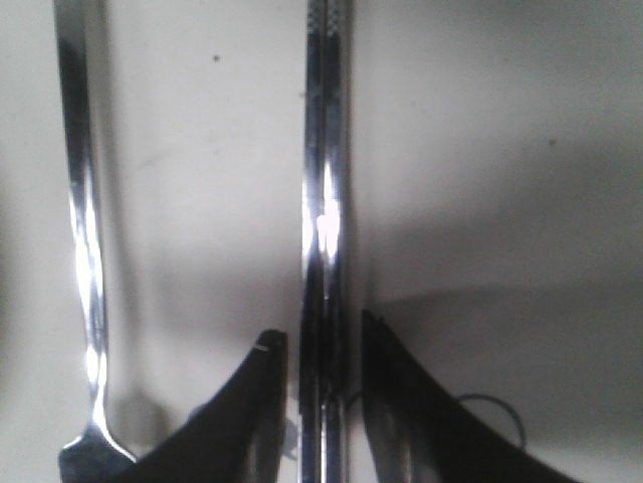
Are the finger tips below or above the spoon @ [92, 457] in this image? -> Above.
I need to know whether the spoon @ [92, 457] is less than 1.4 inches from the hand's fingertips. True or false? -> False.
